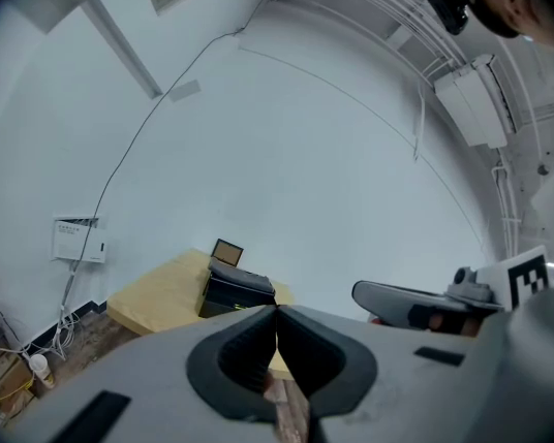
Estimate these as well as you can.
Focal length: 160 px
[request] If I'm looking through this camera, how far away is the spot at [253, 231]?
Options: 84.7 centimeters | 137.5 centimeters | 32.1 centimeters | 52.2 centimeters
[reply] 84.7 centimeters
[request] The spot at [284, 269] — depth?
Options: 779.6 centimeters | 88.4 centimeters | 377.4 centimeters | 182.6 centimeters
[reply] 88.4 centimeters
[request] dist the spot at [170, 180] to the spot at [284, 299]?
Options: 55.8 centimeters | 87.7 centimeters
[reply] 87.7 centimeters
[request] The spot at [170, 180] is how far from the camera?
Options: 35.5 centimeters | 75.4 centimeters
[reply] 75.4 centimeters
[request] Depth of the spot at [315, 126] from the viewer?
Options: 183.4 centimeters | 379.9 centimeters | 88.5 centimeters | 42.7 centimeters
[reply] 88.5 centimeters
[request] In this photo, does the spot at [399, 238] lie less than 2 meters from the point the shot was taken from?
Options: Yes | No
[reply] Yes
